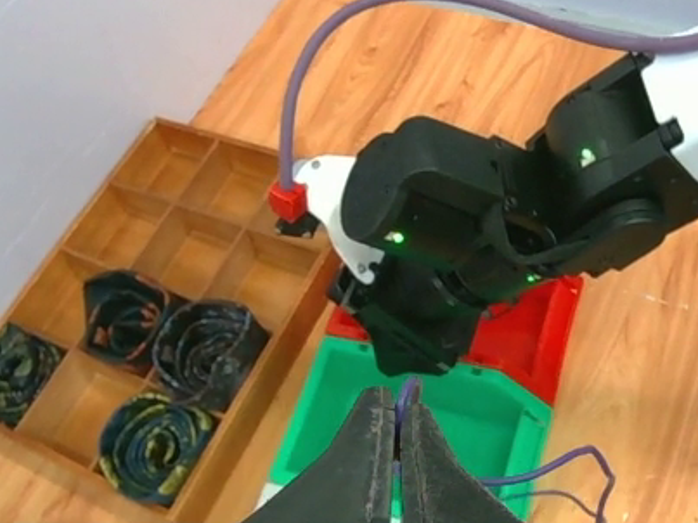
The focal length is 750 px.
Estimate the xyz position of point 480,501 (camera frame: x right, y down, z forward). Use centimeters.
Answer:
(1.6, 3.0, 9.0)

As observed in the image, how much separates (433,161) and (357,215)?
2.11 inches

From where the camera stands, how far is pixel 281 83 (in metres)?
0.87

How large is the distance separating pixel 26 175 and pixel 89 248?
0.307 feet

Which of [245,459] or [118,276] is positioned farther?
[118,276]

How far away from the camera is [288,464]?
55.4cm

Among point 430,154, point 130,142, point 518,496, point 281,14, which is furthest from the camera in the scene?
point 281,14

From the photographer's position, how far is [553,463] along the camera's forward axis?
1.837 feet

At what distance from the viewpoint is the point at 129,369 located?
636 millimetres

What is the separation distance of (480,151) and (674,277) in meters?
0.34

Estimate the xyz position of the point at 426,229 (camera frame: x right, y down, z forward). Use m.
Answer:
(0.039, -0.015, 0.368)

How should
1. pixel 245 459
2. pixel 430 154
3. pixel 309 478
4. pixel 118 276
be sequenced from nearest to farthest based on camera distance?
1. pixel 309 478
2. pixel 430 154
3. pixel 245 459
4. pixel 118 276

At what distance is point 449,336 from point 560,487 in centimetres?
17.8

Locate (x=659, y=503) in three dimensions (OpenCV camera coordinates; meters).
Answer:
(0.232, 0.180, 0.530)

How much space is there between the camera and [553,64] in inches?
31.32

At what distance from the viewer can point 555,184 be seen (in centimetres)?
36.7

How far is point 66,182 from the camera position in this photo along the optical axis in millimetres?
737

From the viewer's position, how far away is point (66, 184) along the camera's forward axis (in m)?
0.74

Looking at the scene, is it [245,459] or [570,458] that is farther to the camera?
[245,459]

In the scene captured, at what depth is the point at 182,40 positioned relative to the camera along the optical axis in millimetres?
822

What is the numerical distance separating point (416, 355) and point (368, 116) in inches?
15.31

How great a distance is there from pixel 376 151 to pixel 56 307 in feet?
1.50

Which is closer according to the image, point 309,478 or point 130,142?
point 309,478
